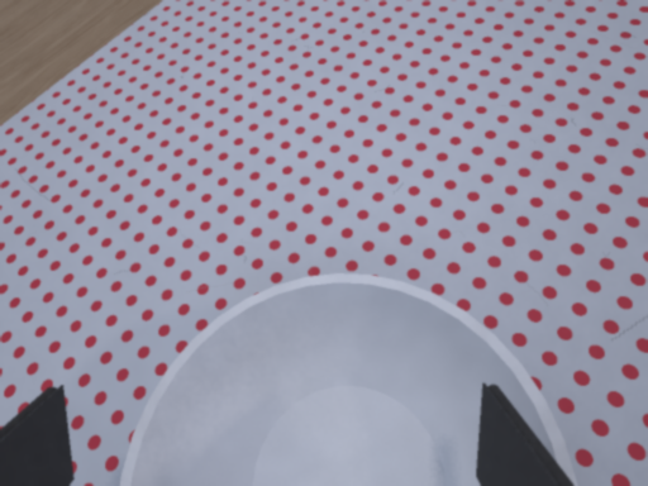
Could you tell me how far apart the bowl at <332, 392> and pixel <406, 329> really are in cm? Leave out the unit. 3.4
Find the distance between pixel <205, 128> and pixel <486, 342>. (in cm) Leave out the unit. 16.6
Pixel <323, 106> — depth in cm? Leave out the unit. 22.2
what's the real distance pixel <70, 101> to pixel <323, 106>
(in cm) Leave out the unit. 14.1
Is the bowl at <332, 392> out past 9 cm from the camera? (Y/N) Y
Pixel <52, 336> from pixel <108, 198>, distance in cm? Leave out the unit. 6.6
Depth estimate for pixel <70, 101>, please. (in cm) Leave out the unit. 25.3
Between pixel <205, 128> and pixel <406, 329>, which is at greater depth? pixel <205, 128>
